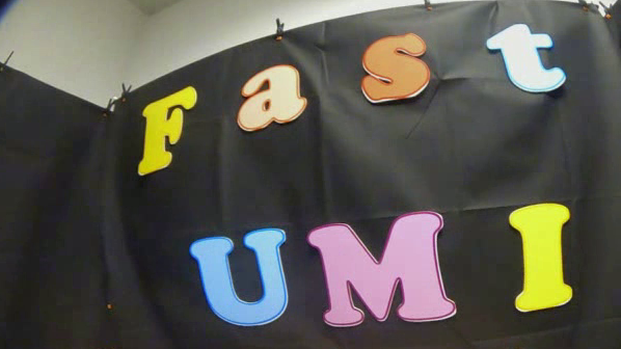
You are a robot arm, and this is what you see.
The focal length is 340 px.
Q1. Depth reading at the surface at x=491, y=285? Use cm. Answer in a sentence.
A1. The surface at x=491, y=285 has a depth from the camera of 70.4cm.

Q2. Now find how far the surface at x=491, y=285 is from the surface at x=203, y=51. Use cm. Answer in a sentence.
A2. A straight line from the surface at x=203, y=51 to the surface at x=491, y=285 would be 187.6cm long.

Q3. Tell me how far into the scene the surface at x=203, y=51 sits, measured from the camera. Use cm. Answer in a sentence.
A3. In camera coordinates, the surface at x=203, y=51 has a depth of 172.8cm.

Q4. what depth is the surface at x=200, y=305 at
Use cm. Tell me briefly.
A4. The camera is separated from the surface at x=200, y=305 by 101.4cm.

Q5. Estimate how far the surface at x=200, y=305 lies from the surface at x=218, y=155 in the physical scene. Use cm. Answer in a sentence.
A5. Measured point to point, the surface at x=218, y=155 and the surface at x=200, y=305 are 58.7cm apart.

Q6. Range to the surface at x=618, y=213? Use cm. Answer in a sentence.
A6. As far as I can tell, the surface at x=618, y=213 is 60.5cm from the camera.

Q7. How distant is the surface at x=591, y=90 from the surface at x=618, y=213? Use cm. Answer in a sentence.
A7. In the real scene, the surface at x=618, y=213 and the surface at x=591, y=90 are separated by 48.2cm, point to point.

Q8. What distance is the surface at x=591, y=90 from the camera at? Use cm. Answer in a sentence.
A8. Relative to the camera, the surface at x=591, y=90 sits at a depth of 76.6cm.

